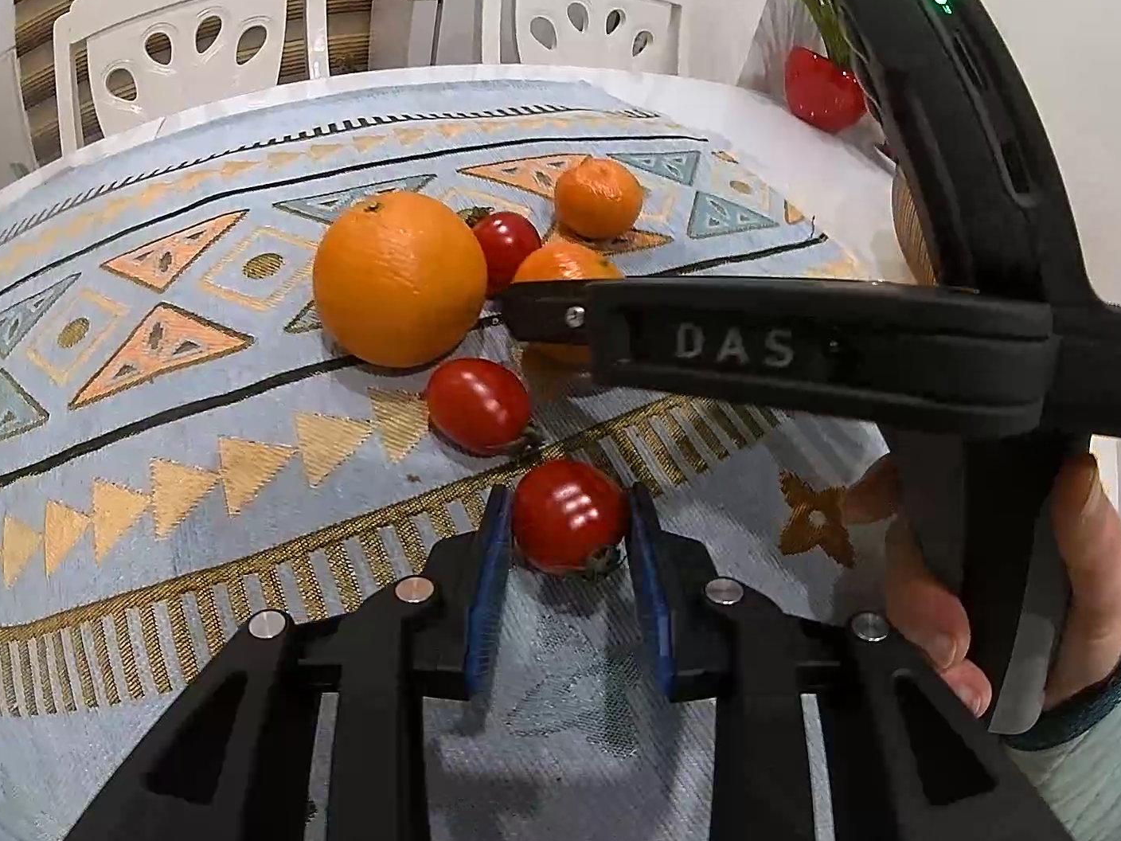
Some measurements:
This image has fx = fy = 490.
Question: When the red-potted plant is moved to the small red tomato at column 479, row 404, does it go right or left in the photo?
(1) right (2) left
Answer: 2

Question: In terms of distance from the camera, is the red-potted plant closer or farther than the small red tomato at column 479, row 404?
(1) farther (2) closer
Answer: 1

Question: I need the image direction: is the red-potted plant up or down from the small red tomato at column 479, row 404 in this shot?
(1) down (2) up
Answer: 2

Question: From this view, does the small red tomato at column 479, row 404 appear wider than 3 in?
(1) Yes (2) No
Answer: 2

